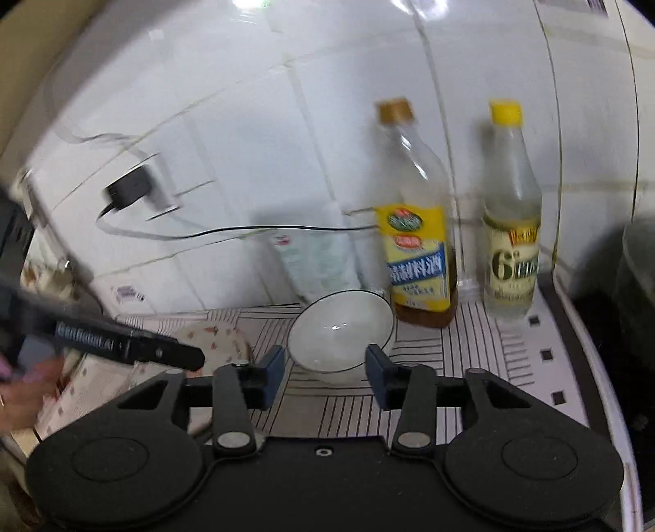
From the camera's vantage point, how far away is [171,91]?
312 millimetres

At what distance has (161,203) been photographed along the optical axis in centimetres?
42.2

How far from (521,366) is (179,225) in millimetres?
521

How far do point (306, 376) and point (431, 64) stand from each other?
39.4 cm

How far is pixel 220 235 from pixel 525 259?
0.417 metres

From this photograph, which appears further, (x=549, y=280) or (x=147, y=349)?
(x=549, y=280)

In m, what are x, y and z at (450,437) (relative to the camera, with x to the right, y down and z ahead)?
(0.115, 0.143, 0.238)

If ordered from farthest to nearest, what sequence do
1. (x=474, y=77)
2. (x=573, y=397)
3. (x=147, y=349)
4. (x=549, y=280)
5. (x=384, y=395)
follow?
(x=549, y=280)
(x=474, y=77)
(x=573, y=397)
(x=147, y=349)
(x=384, y=395)

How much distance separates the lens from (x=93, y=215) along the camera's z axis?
1.544ft

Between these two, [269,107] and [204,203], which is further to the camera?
[204,203]

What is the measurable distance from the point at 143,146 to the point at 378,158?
344mm

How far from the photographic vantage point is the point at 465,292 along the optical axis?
39.5cm

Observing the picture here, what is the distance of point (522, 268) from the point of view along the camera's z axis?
278 mm

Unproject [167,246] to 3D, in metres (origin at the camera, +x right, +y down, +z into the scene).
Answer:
(-0.280, -0.063, 0.484)

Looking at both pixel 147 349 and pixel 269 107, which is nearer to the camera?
pixel 147 349

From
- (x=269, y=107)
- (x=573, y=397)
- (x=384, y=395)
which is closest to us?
(x=384, y=395)

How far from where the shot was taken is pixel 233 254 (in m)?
0.468

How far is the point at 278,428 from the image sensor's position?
30.9 centimetres

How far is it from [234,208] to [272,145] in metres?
0.112

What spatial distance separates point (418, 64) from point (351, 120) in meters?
0.104

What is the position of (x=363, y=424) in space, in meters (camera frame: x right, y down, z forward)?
(0.038, 0.145, 0.287)

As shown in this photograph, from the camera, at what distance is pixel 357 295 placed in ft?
1.193

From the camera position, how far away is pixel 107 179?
41.2 centimetres
